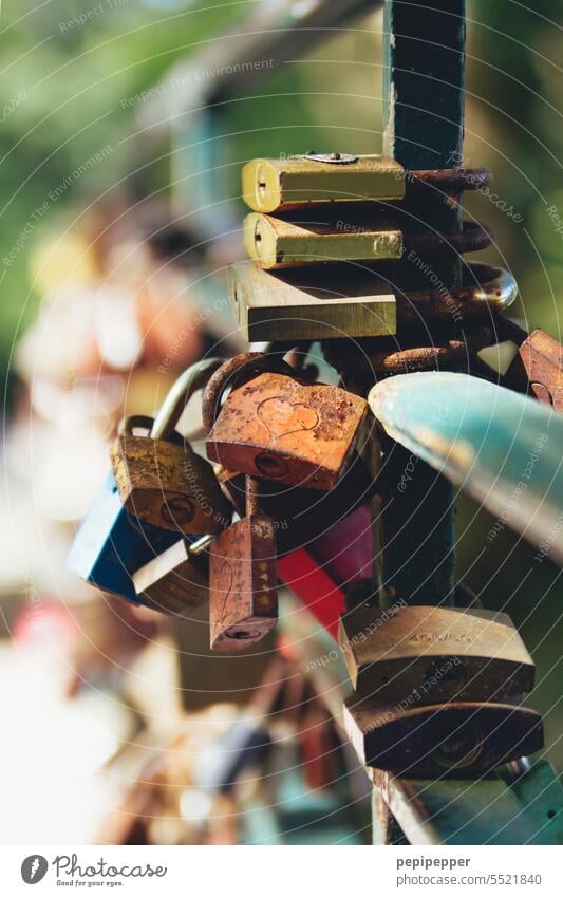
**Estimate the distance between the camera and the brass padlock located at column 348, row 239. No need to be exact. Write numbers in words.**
Fourteen inches.

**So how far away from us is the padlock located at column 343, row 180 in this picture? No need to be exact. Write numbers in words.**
Fourteen inches.

